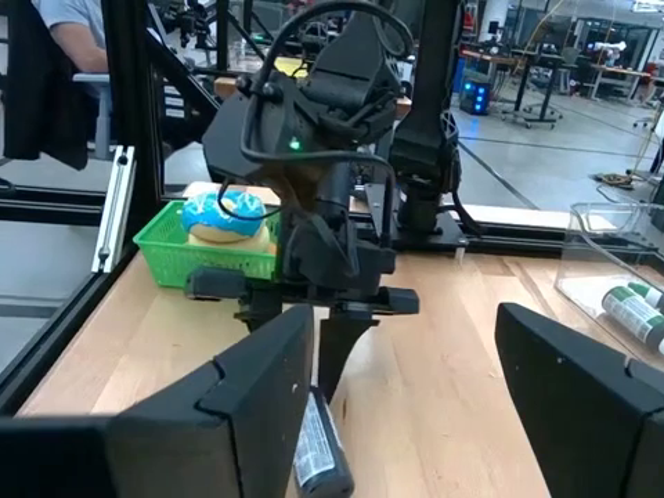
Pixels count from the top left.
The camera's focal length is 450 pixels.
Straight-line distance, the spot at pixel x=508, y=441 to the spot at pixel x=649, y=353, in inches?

Somewhere around 7.9 in.

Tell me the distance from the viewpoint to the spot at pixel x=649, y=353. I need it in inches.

The depth is 16.3 in.

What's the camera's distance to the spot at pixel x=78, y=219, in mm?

Estimated at 571 mm.

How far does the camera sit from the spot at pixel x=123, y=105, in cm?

Its depth is about 50.1 cm.

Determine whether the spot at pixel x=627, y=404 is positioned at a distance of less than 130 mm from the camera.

yep

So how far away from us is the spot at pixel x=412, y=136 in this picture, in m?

It's about 0.540 m away.

